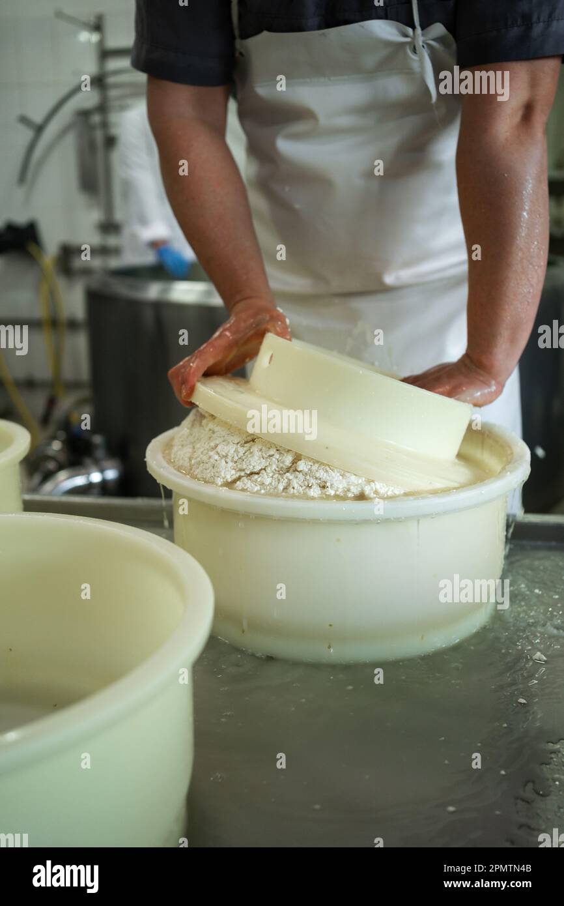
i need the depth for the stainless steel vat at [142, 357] 2.99 m
